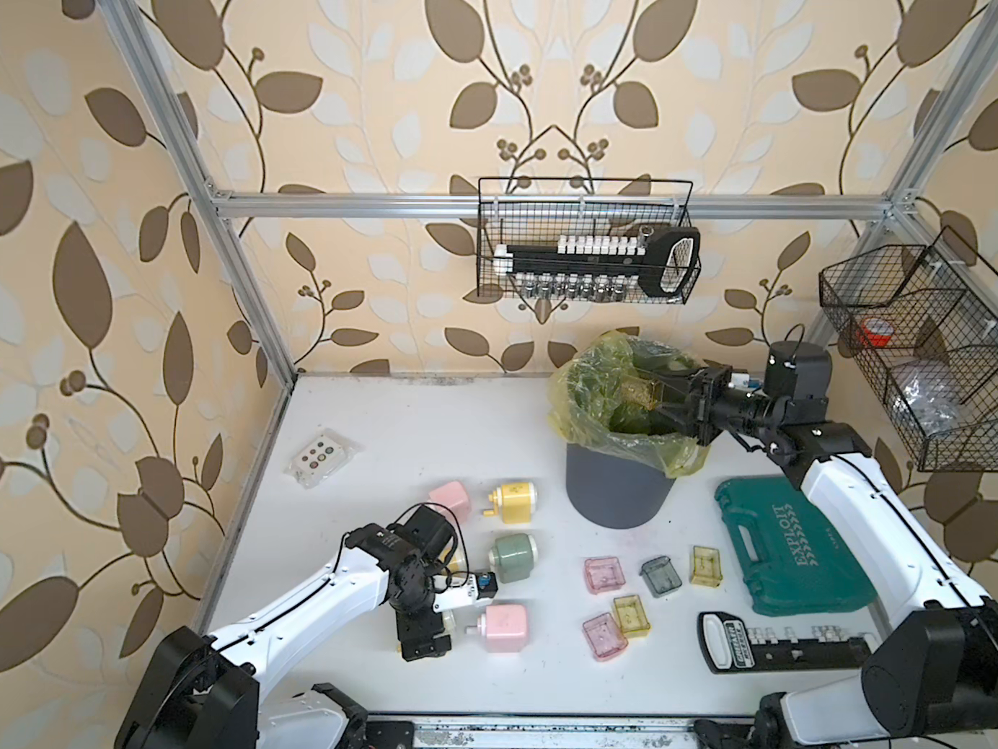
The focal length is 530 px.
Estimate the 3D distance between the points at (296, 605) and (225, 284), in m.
0.77
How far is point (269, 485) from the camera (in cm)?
106.6
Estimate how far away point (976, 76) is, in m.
0.76
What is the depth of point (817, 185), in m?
0.92
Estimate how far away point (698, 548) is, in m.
0.93
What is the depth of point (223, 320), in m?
1.03
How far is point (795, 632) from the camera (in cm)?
85.9
